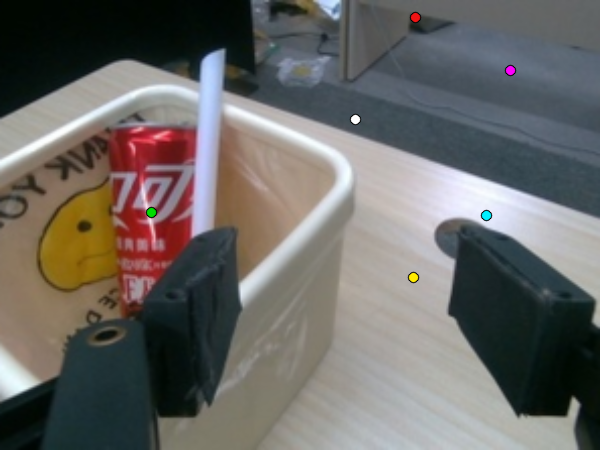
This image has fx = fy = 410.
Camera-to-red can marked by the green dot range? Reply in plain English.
Approximately 21.8 cm.
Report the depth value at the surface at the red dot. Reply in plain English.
Depth: 205.2 cm.
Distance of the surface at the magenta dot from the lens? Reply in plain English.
177.5 cm or so.
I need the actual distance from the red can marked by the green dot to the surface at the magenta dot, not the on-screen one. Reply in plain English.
I'd say 197.8 cm.
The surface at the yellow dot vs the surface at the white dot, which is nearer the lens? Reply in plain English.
Looks like the surface at the yellow dot.
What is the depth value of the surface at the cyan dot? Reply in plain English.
36.0 cm or so.
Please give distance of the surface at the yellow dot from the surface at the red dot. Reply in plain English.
Just about 211.1 cm.
